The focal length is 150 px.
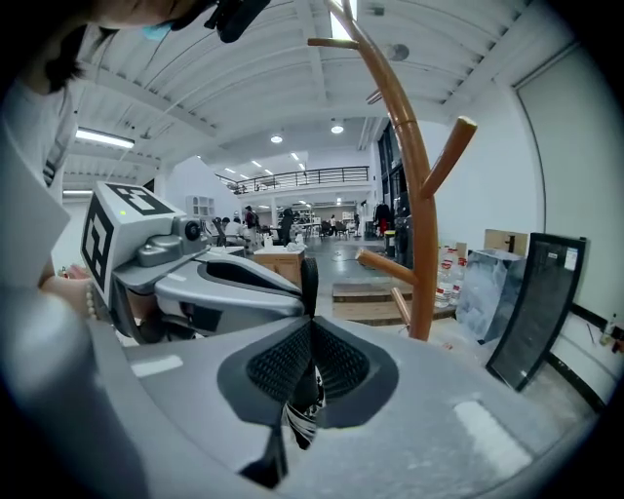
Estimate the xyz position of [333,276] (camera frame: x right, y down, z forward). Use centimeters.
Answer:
(32.3, 45.9, 220.6)

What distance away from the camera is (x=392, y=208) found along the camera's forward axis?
4731mm

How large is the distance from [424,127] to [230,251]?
401.1 cm

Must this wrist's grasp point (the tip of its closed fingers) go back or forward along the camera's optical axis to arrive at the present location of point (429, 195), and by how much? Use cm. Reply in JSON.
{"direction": "forward", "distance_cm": 3.4}

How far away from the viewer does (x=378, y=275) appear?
200.2 centimetres

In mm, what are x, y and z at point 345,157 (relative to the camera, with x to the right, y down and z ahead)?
(1426, -3846, 5760)

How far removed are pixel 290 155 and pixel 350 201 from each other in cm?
333.4

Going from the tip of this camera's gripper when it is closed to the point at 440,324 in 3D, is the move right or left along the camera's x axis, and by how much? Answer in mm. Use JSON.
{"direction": "right", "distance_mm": 1352}

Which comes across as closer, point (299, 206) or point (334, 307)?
point (334, 307)

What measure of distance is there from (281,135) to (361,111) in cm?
479.2

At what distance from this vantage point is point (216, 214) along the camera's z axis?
15.035 feet

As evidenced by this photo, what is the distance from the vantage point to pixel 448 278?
1257 mm

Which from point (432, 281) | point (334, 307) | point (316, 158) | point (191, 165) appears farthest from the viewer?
point (316, 158)

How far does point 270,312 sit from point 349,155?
707.2cm

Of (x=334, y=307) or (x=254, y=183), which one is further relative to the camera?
(x=254, y=183)

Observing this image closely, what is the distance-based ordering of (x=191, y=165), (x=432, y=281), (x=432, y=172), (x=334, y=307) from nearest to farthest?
(x=432, y=172) < (x=432, y=281) < (x=334, y=307) < (x=191, y=165)

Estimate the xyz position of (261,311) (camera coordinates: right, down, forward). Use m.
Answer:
(-0.032, 0.041, 0.085)

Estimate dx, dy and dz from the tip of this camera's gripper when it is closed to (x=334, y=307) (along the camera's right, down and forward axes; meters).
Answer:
(0.263, 0.654, 1.511)

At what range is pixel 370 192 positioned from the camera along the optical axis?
19.573ft

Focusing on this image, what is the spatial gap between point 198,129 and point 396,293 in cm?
291.6

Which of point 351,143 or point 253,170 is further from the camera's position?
point 253,170

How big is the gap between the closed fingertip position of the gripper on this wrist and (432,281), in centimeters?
17.2

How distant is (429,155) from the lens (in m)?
2.039

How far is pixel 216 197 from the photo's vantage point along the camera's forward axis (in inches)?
180.37

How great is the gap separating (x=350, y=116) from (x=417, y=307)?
8.011 ft

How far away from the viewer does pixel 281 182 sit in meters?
6.303

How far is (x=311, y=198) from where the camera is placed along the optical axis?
6422 millimetres
